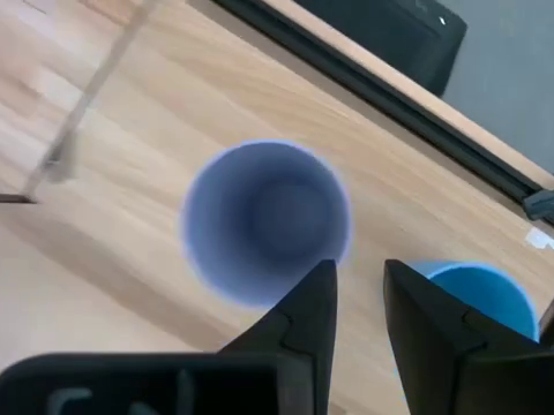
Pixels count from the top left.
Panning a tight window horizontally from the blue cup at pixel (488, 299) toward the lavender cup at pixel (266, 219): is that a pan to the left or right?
left
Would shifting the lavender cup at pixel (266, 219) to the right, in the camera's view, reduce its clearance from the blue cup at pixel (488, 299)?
yes
